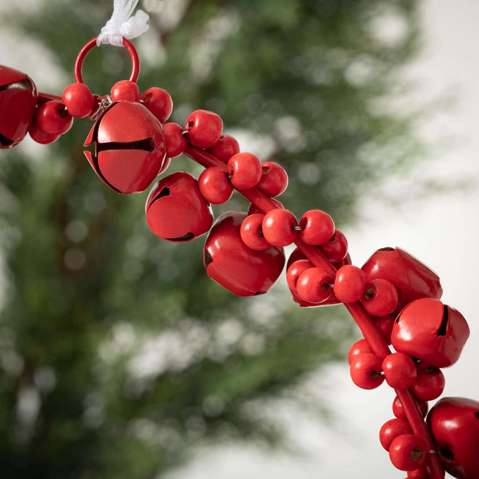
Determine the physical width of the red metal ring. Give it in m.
around 0.019 m
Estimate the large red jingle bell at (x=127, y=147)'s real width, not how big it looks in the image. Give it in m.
around 0.024 m
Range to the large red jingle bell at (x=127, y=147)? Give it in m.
around 0.194 m
